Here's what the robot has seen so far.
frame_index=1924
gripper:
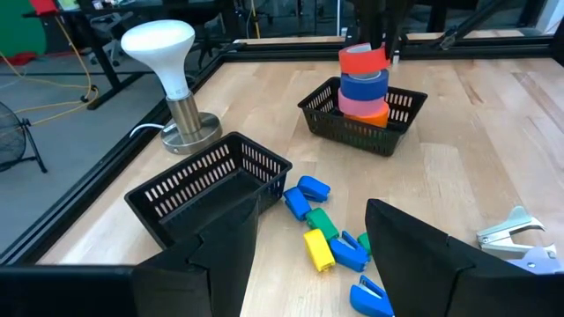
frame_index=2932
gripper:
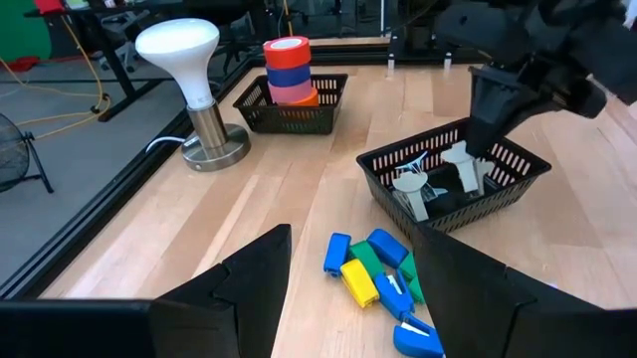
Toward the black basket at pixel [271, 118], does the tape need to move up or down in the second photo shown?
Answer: down
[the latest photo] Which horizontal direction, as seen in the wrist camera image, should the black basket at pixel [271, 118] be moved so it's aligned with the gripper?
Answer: right
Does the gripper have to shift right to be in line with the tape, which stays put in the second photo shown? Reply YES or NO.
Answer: NO
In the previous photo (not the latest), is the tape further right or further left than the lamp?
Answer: right
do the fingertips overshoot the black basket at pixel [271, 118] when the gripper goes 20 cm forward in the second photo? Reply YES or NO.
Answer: NO
